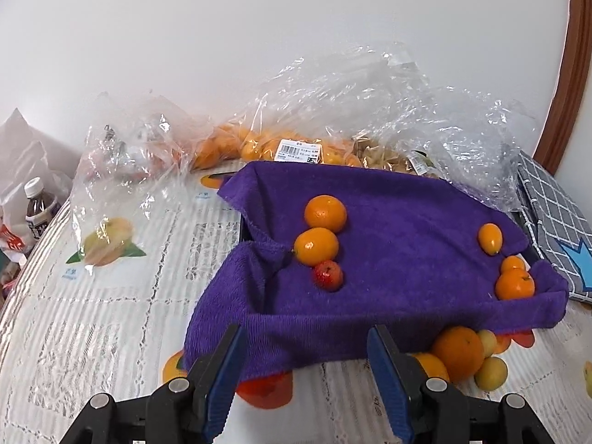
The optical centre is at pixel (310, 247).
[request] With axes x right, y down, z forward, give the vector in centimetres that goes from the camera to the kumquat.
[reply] (21.3, -2.2, 27.6)
